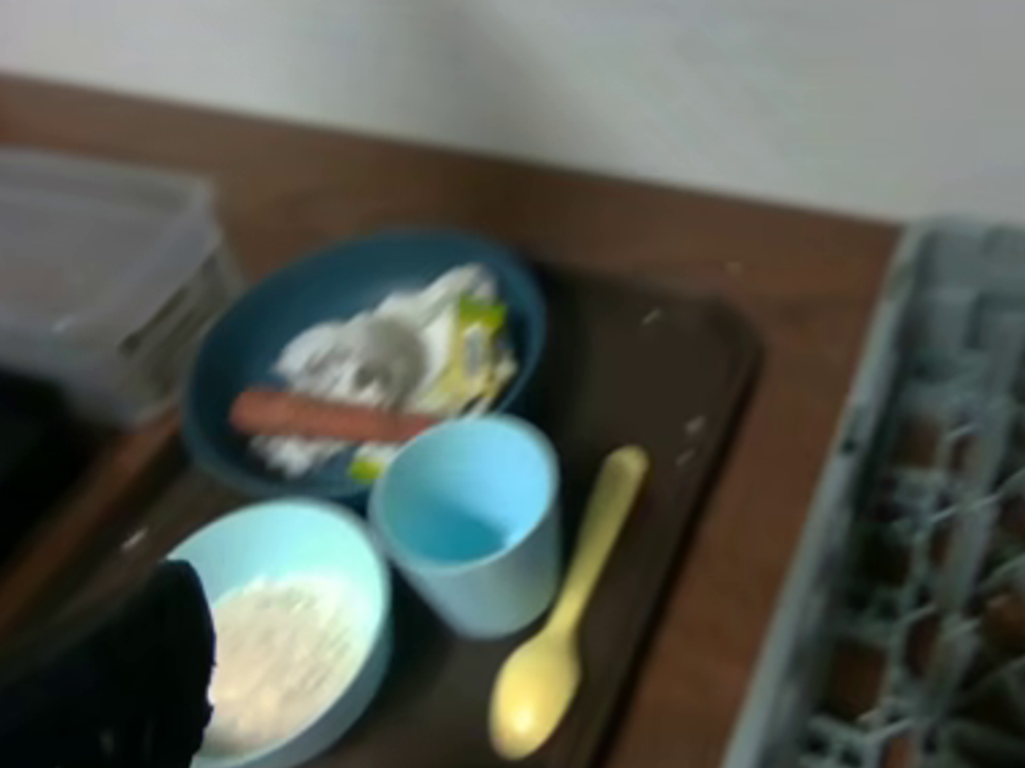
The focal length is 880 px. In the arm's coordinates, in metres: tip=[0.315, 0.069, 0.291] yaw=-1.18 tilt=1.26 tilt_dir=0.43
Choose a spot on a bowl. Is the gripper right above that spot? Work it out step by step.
Bowl: at (293, 536)
Spot straight below the gripper: below the image
Offset right in the image ≈ -0.188 m
Offset up in the image ≈ 0.186 m
Image right, in the arm's axes = (cos(yaw), sin(yaw)) = (cos(-1.18), sin(-1.18)) = (0.381, -0.925)
Image up, in the arm's axes = (-sin(yaw), cos(yaw)) = (0.925, 0.381)
Move = offset right × image right + offset up × image up = -0.188 × (0.381, -0.925) + 0.186 × (0.925, 0.381) = (0.100, 0.245) m
Goal = tip + move = (0.315, 0.069) + (0.100, 0.245) = (0.415, 0.314) m
Length of the move = √(0.100² + 0.245²) = 0.265 m
Lined up (within 0.02 m)? 0.265 ≥ 0.02, so no
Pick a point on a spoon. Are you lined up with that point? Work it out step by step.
Spoon: at (539, 672)
Spot straight below the gripper: below the image
Offset right in the image ≈ -0.073 m
Offset up in the image ≈ 0.132 m
Image right, in the arm's axes = (cos(yaw), sin(yaw)) = (cos(-1.18), sin(-1.18)) = (0.381, -0.925)
Image up, in the arm's axes = (-sin(yaw), cos(yaw)) = (0.925, 0.381)
Move = offset right × image right + offset up × image up = -0.073 × (0.381, -0.925) + 0.132 × (0.925, 0.381) = (0.094, 0.118) m
Goal = tip + move = (0.315, 0.069) + (0.094, 0.118) = (0.409, 0.187) m
Length of the move = √(0.094² + 0.118²) = 0.151 m
Lined up (within 0.02 m)? 0.151 ≥ 0.02, so no
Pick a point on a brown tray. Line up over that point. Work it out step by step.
Brown tray: at (653, 352)
Spot straight below the gripper: below the image
Offset right in the image ≈ -0.019 m
Offset up in the image ≈ 0.329 m
Image right, in the arm's axes = (cos(yaw), sin(yaw)) = (cos(-1.18), sin(-1.18)) = (0.381, -0.925)
Image up, in the arm's axes = (-sin(yaw), cos(yaw)) = (0.925, 0.381)
Move = offset right × image right + offset up × image up = -0.019 × (0.381, -0.925) + 0.329 × (0.925, 0.381) = (0.297, 0.143) m
Goal = tip + move = (0.315, 0.069) + (0.297, 0.143) = (0.612, 0.212) m
Length of the move = √(0.297² + 0.143²) = 0.330 m
Lined up already (within 0.02 m)? 0.330 ≥ 0.02, so no
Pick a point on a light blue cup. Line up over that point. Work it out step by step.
Light blue cup: at (466, 490)
Spot straight below the gripper: below the image
Offset right in the image ≈ -0.103 m
Offset up in the image ≈ 0.198 m
Image right, in the arm's axes = (cos(yaw), sin(yaw)) = (cos(-1.18), sin(-1.18)) = (0.381, -0.925)
Image up, in the arm's axes = (-sin(yaw), cos(yaw)) = (0.925, 0.381)
Move = offset right × image right + offset up × image up = -0.103 × (0.381, -0.925) + 0.198 × (0.925, 0.381) = (0.144, 0.171) m
Goal = tip + move = (0.315, 0.069) + (0.144, 0.171) = (0.459, 0.240) m
Length of the move = √(0.144² + 0.171²) = 0.224 m
Lined up already (within 0.02 m)? 0.224 ≥ 0.02, so no
